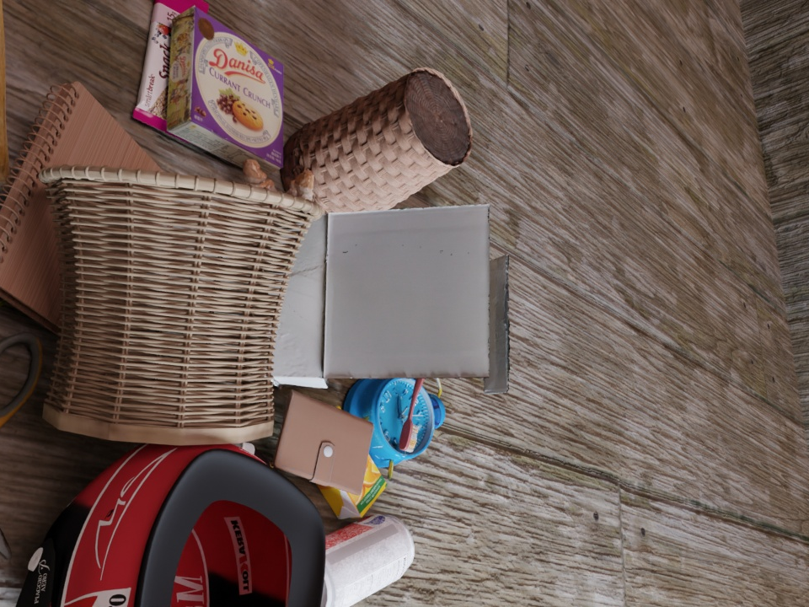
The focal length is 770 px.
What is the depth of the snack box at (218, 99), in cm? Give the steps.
Edges: (179, 15), (278, 169)
True size ~ 21.2 cm
Size in pixels = sqrt((278 - 179)**2 + (169 - 15)**2) = 183 px
Distance from the camera = focal length * true size / size in pixels = 770 * 21.2 / 183 = 89.2 cm
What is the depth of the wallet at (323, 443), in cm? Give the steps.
Edges: (281, 431), (368, 454)
True size ~ 9.9 cm
Size in pixels = sqrt((368 - 281)**2 + (454 - 431)**2) = 90 px
Distance from the camera = focal length * true size / size in pixels = 770 * 9.9 / 90 = 84.7 cm
